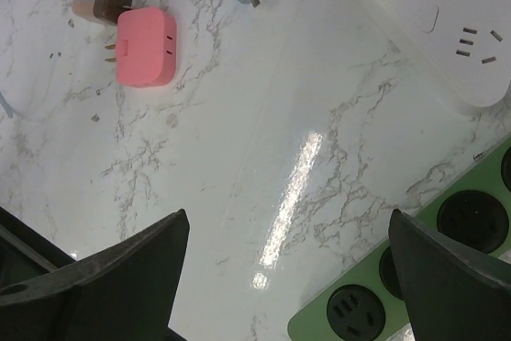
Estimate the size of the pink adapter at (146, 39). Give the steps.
Physical size ≈ 6.7 cm
Opposite edges: (146, 7), (146, 86)
Apparent size = 86 − 7 = 79 px
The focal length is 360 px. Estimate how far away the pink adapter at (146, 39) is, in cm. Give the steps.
Depth = focal length × physical size ÷ apparent size = 360 × 6.7 ÷ 79 = 30.5 cm
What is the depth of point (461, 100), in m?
0.202
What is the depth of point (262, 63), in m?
0.282
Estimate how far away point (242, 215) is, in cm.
28.7
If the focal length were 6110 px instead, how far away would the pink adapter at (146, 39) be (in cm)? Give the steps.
Depth = focal length × physical size ÷ apparent size = 6110 × 6.7 ÷ 79 = 518.2 cm
